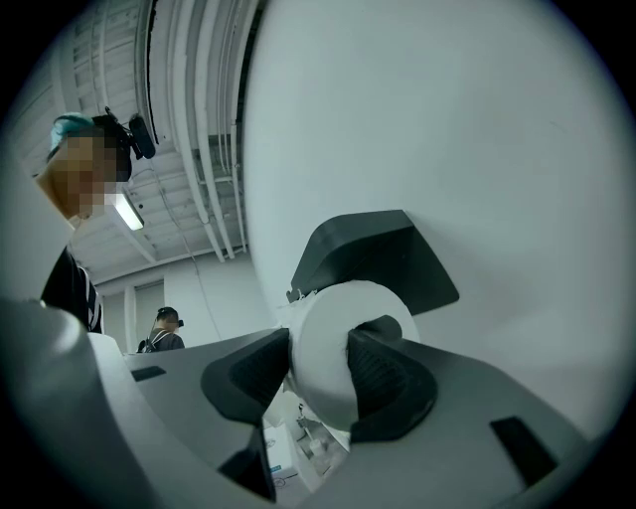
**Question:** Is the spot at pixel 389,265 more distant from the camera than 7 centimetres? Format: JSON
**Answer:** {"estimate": true}

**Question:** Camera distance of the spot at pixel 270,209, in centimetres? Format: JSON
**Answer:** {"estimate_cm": 56.9}

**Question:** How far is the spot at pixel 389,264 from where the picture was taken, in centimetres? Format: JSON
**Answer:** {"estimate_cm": 16.2}

